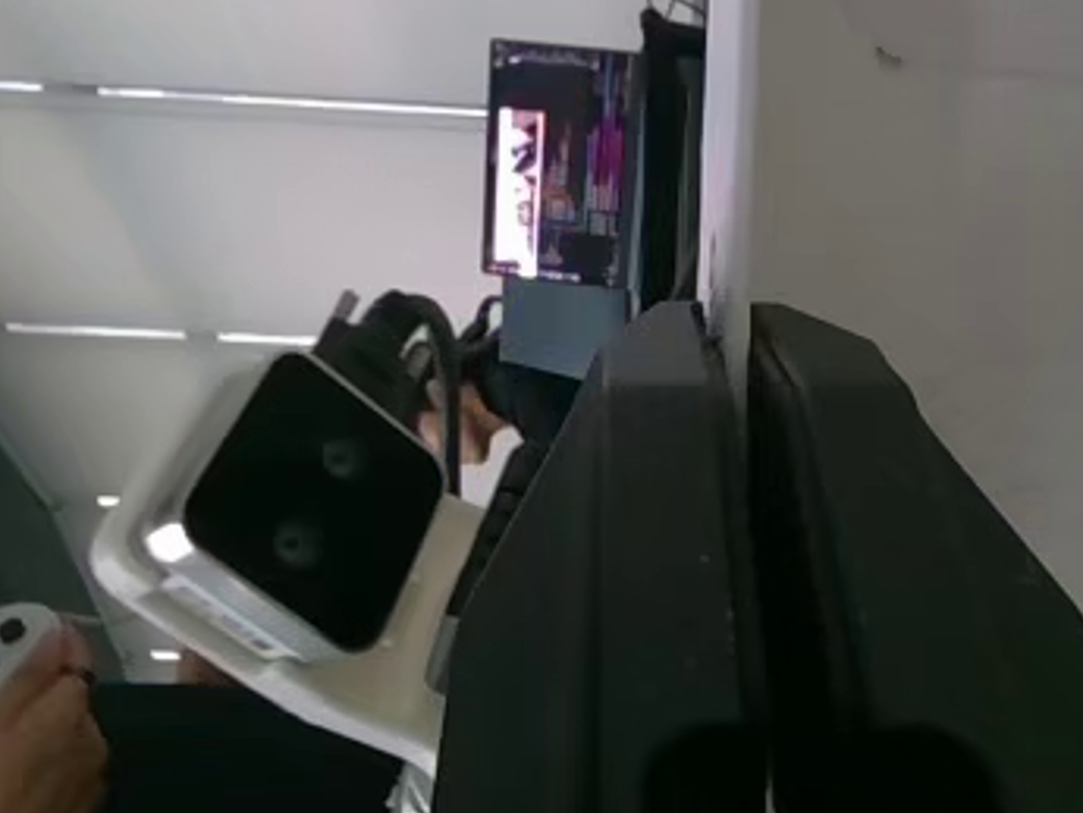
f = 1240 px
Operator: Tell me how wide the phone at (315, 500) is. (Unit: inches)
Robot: 1.5
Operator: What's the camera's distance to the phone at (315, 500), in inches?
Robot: 8.4
